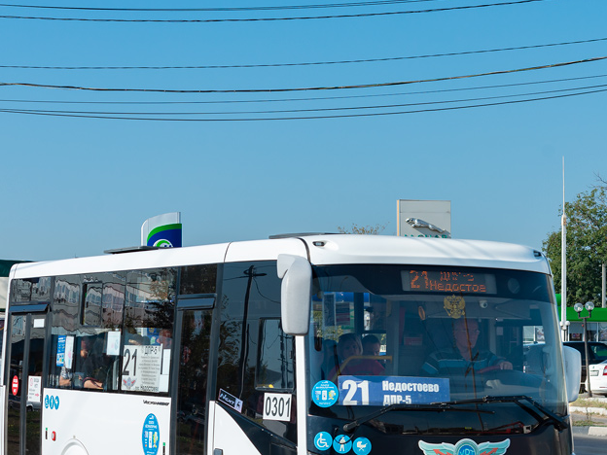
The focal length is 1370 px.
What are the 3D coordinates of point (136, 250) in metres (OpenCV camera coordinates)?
(-1.47, 0.20, 12.10)

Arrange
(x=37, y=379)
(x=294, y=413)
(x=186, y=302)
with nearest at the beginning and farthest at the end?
(x=294, y=413)
(x=186, y=302)
(x=37, y=379)

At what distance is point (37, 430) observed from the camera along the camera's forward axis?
13392 millimetres

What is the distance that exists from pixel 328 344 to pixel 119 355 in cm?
311

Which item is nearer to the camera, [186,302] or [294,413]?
[294,413]

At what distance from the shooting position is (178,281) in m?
11.2

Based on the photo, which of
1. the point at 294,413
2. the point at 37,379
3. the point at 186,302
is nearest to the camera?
the point at 294,413

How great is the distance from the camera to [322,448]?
30.2 feet

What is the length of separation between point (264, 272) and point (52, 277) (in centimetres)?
412

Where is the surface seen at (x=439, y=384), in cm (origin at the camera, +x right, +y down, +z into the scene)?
(95, 110, 951)

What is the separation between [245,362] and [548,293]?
2336 mm

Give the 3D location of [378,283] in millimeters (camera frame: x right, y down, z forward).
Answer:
(537, 400, 9731)

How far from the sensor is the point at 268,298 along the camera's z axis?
990 cm

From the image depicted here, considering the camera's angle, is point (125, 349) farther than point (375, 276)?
Yes

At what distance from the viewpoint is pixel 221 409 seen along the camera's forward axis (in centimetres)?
1024

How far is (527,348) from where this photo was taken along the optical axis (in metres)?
9.93

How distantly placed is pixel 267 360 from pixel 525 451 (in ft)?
6.35

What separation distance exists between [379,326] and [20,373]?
5.57 m

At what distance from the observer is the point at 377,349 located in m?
9.50

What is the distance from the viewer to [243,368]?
10.1 metres

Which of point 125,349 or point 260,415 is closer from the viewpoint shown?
point 260,415

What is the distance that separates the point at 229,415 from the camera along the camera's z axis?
10119 millimetres

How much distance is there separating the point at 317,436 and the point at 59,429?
4.38m
